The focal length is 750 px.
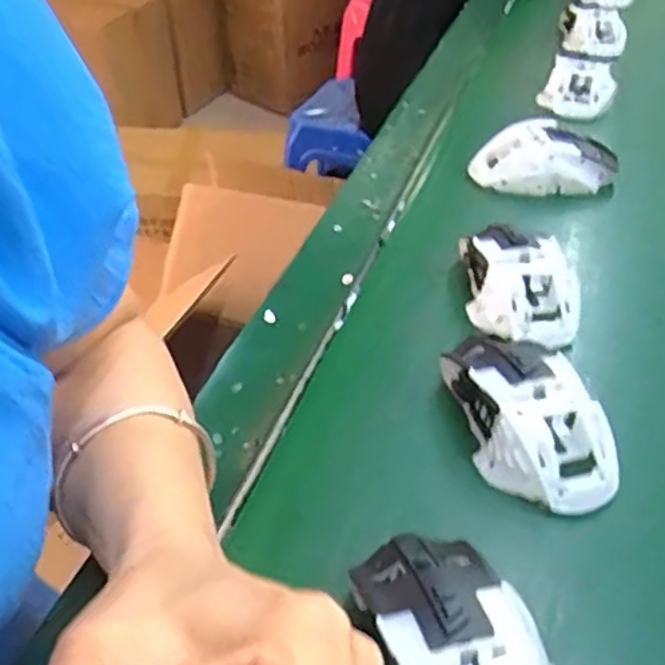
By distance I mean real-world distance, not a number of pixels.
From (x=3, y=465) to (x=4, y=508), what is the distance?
0.043 feet

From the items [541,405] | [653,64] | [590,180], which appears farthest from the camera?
[653,64]

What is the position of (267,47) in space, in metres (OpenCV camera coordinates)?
(-0.187, -0.822, 2.182)

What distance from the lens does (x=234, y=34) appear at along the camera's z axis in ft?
7.407

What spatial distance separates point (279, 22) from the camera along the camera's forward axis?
2119mm

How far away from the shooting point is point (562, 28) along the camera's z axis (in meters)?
0.825

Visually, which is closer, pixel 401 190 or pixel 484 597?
pixel 484 597

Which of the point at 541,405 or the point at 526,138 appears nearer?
the point at 541,405

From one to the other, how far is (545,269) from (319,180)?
99.2 centimetres

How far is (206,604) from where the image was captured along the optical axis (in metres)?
0.188

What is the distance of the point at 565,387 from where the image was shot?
36.4cm

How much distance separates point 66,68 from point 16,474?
5.70 inches

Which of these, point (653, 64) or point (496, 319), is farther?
point (653, 64)

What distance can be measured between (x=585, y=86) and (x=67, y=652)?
662mm

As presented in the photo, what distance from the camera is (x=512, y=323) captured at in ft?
1.428

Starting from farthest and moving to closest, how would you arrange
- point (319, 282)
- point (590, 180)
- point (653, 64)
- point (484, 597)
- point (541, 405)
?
point (653, 64)
point (590, 180)
point (319, 282)
point (541, 405)
point (484, 597)

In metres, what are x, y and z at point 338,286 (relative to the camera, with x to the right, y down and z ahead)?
(0.004, -0.030, 0.492)

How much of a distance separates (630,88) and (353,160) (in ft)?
1.739

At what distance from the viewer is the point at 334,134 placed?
4.565ft

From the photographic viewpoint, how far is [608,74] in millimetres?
697

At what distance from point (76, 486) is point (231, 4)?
7.033 feet

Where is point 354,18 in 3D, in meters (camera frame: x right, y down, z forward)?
(0.053, -0.752, 1.809)

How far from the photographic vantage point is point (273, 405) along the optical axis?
400 mm
